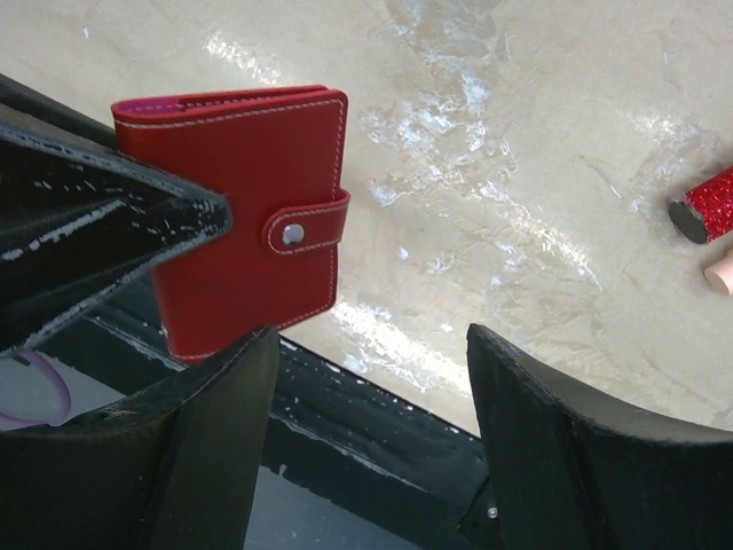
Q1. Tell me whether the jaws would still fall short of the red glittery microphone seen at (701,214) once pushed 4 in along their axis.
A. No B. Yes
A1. B

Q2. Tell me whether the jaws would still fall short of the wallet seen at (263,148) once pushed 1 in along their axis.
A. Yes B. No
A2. A

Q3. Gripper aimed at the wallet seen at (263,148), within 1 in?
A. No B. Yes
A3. A

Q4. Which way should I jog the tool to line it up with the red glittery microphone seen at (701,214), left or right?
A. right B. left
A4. A

